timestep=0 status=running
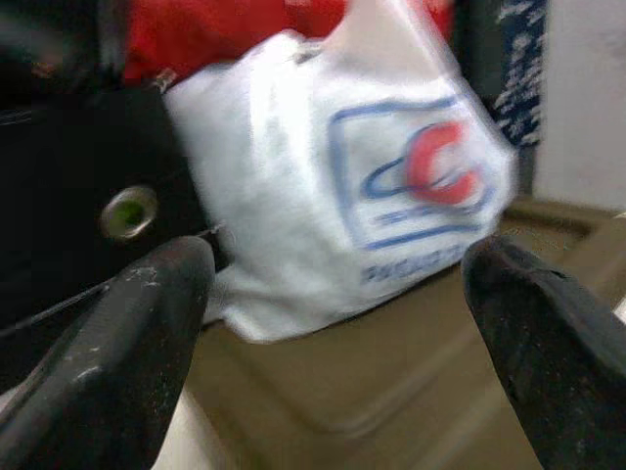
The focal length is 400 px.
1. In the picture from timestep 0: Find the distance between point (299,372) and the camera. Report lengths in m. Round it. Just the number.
0.27
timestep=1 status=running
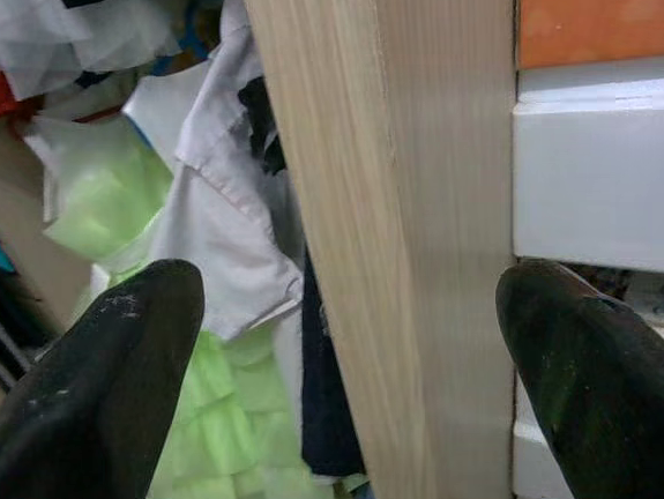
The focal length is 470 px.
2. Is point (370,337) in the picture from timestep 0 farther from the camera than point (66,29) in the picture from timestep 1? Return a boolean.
false
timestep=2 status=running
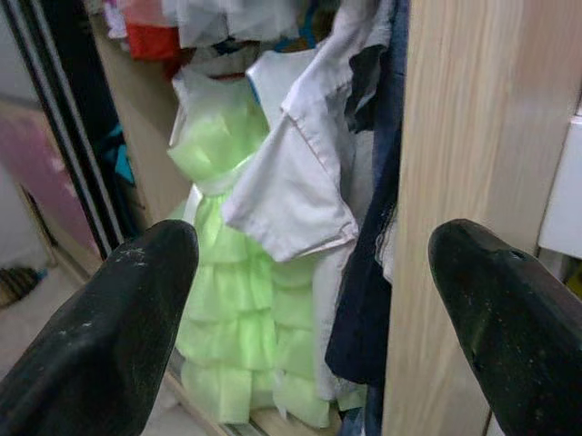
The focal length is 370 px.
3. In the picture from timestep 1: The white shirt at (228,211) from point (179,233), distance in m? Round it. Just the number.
0.05
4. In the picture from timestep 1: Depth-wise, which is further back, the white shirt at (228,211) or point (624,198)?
white shirt at (228,211)
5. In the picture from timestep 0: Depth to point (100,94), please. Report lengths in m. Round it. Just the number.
0.20
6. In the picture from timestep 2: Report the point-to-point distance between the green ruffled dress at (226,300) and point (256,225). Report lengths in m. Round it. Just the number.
0.22
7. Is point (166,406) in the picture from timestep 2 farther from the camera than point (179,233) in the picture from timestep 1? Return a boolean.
true
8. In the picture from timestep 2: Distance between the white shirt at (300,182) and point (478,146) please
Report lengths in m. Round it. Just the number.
0.28
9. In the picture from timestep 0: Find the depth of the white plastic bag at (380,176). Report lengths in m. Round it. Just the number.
0.28
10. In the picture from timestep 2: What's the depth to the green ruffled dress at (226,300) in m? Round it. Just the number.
0.63
